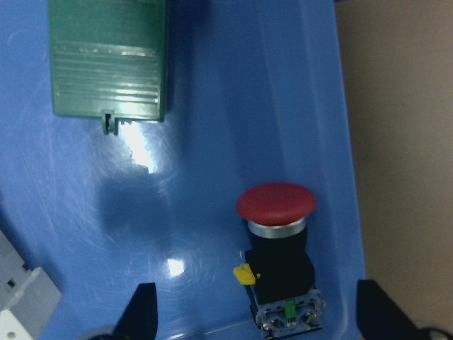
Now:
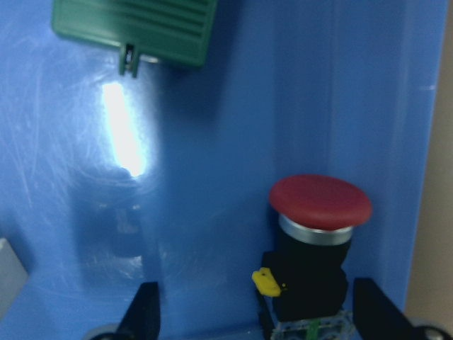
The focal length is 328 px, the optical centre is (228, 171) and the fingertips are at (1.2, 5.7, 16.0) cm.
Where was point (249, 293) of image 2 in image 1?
[241, 288]
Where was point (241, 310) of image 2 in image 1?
[236, 304]
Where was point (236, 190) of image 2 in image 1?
[213, 205]
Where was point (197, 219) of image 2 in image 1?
[187, 233]
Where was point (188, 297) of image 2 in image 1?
[192, 298]
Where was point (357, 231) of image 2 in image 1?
[309, 220]
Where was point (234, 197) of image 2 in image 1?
[213, 211]
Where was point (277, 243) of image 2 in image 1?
[254, 243]
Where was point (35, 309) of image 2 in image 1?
[69, 320]
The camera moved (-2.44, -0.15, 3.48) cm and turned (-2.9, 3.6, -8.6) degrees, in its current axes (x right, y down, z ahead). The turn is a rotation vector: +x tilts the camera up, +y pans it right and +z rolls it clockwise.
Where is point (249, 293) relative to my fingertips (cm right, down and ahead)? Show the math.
Match in image 1: (241, 288)
Lens distortion: small
With the camera's turn undone = (241, 288) rotated by (2.9, -3.6, 8.6) degrees = (204, 269)
Shift in x = 204 - 249 = -45 px
Pixels from centre = 204 - 228 = -24 px
Depth = (focal length * move right - pixels from centre * move ahead) / shift = (328 * (-2.44) - (-24) * 3.48) / (-45) = (-800.32 - (-83.52)) / (-45) = -716.8 / (-45) = 15.9 cm
Right of the camera = (x - centre x) * depth / focal length = (249 - 228) * 15.9 / 328 = 1.0 cm
Down from the camera = (y - centre y) * depth / focal length = (293 - 171) * 15.9 / 328 = 5.9 cm
From the fingertips = (right, down, depth) - fingertips = (1.0, 5.9, 15.9) - (1.2, 5.7, 16.0) = (-0.2, 0.2, -0.1) cm
Would closing now pinch that exact spot? yes
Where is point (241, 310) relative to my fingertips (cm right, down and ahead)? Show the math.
Match in image 1: (236, 304)
Lens distortion: small
With the camera's turn undone = (236, 304) rotated by (2.9, -3.6, 8.6) degrees = (197, 284)
Shift in x = 197 - 241 = -44 px
Pixels from centre = 197 - 228 = -31 px
Depth = (focal length * move right - pixels from centre * move ahead) / shift = (328 * (-2.44) - (-31) * 3.48) / (-44) = (-800.32 - (-107.88)) / (-44) = -692.44 / (-44) = 15.7 cm
Right of the camera = (x - centre x) * depth / focal length = (241 - 228) * 15.7 / 328 = 0.6 cm
Down from the camera = (y - centre y) * depth / focal length = (310 - 171) * 15.7 / 328 = 6.7 cm
From the fingertips = (right, down, depth) - fingertips = (0.6, 6.7, 15.7) - (1.2, 5.7, 16.0) = (-0.6, 1.0, -0.3) cm
Would closing now pinch that exact spot? yes
